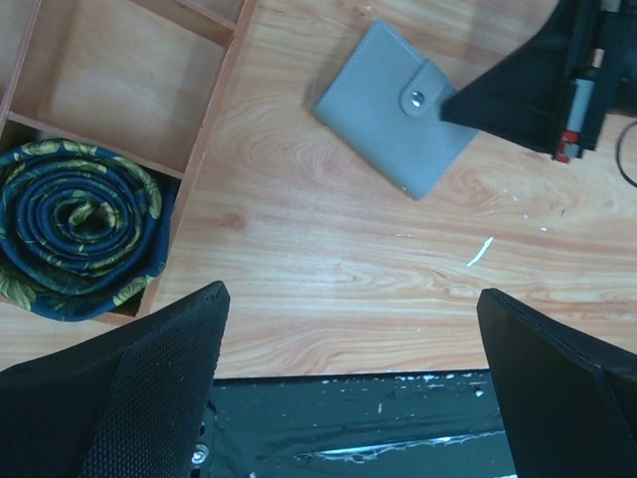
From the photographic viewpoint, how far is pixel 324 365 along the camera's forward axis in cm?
34.1

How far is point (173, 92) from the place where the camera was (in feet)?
0.889

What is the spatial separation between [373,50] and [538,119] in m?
0.114

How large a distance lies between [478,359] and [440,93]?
0.242 metres

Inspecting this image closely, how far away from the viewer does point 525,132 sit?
10.27 inches

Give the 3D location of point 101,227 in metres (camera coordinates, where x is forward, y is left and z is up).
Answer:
(0.240, 0.116, 0.006)

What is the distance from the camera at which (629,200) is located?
15.99 inches

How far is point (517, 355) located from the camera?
111mm

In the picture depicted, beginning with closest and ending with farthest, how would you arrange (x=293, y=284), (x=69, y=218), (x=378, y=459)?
(x=69, y=218) → (x=293, y=284) → (x=378, y=459)

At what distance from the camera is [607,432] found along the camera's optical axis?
0.070 metres

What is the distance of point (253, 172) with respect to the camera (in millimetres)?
296

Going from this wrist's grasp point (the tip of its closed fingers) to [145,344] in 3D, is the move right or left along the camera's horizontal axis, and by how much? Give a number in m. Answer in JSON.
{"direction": "left", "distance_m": 0.050}

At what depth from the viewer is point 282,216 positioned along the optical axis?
30.8 centimetres

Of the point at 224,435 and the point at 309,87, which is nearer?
the point at 309,87

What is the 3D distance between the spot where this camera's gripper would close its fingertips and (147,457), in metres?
0.077

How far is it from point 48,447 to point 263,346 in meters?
0.260

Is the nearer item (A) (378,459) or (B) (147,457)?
(B) (147,457)

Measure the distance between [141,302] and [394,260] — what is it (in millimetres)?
186

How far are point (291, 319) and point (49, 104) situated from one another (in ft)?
0.662

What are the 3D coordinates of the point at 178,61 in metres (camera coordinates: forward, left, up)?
(0.269, 0.084, 0.108)

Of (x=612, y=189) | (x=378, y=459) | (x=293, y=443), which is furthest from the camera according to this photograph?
(x=612, y=189)

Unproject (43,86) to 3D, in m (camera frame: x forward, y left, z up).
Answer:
(0.248, 0.150, 0.084)

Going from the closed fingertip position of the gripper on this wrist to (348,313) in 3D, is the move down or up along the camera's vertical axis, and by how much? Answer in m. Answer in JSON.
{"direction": "down", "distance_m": 0.038}

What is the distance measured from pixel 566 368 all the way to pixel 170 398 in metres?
0.092

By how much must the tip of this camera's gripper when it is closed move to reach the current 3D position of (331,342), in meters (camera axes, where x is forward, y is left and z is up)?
(0.191, 0.001, -0.061)

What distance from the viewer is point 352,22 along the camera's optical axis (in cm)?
29.5
